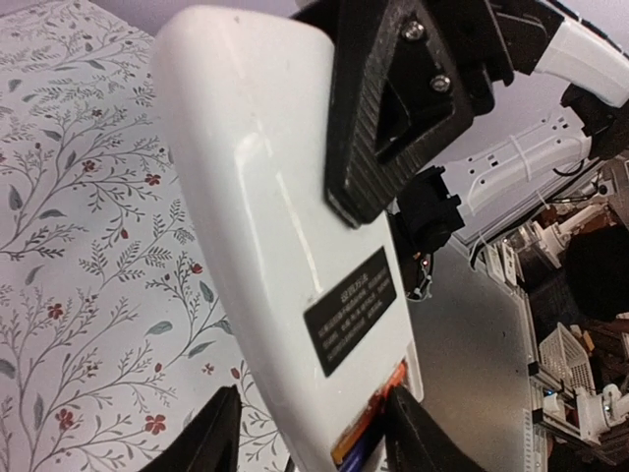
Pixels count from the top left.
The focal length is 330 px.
d_depth(the point at (503, 280), the remote control at (265, 197)) - 63.2 cm
the black rectangular label at (349, 310)–the remote control at (265, 197) distance - 3.3 cm
viewer distance to the point at (174, 13) - 50.1 cm
the black rectangular label at (349, 310) depth - 7.5 cm
est. distance the reddish-orange battery at (361, 427) to the floral cloth at (79, 246) - 29.1 cm
real distance the point at (79, 239) to the point at (174, 13) - 48.2 cm
closest between the reddish-orange battery at (361, 427) and the floral cloth at (79, 246) - The reddish-orange battery
